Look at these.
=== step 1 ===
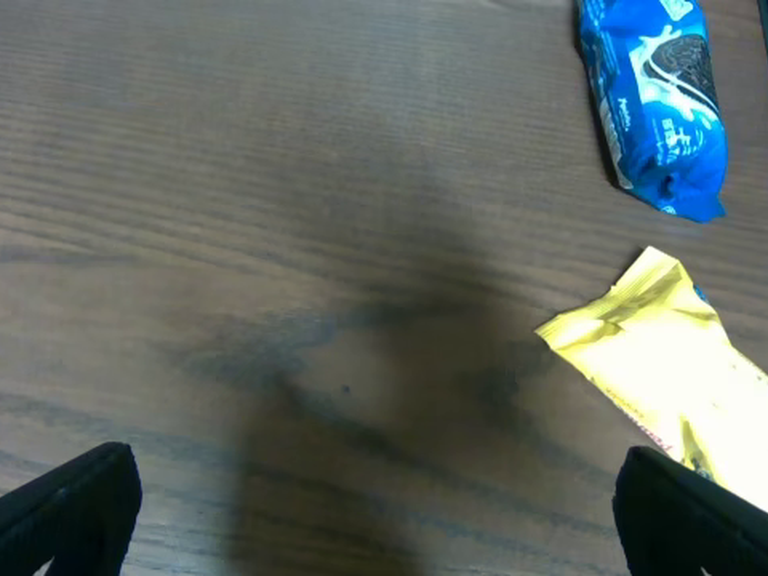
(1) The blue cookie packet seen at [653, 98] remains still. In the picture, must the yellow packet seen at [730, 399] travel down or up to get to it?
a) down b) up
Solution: b) up
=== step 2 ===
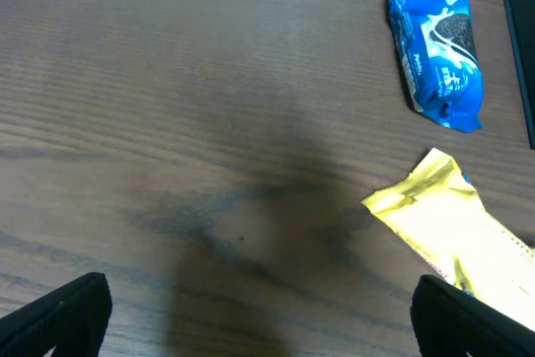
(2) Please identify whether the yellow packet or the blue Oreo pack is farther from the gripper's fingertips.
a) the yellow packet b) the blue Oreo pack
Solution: b) the blue Oreo pack
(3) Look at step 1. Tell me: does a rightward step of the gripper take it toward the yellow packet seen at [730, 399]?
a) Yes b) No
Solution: a) Yes
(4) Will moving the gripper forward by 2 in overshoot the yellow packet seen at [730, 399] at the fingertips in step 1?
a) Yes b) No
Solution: b) No
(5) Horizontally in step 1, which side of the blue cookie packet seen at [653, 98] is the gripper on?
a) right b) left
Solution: b) left
